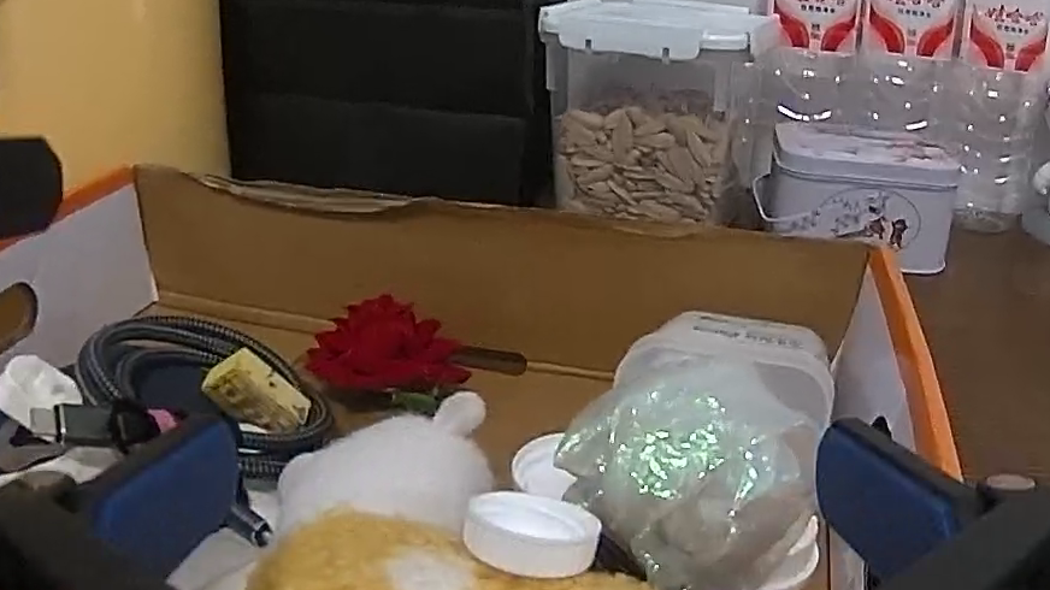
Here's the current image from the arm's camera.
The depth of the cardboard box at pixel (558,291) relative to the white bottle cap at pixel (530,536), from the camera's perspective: farther.
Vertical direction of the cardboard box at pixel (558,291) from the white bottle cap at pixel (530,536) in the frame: up
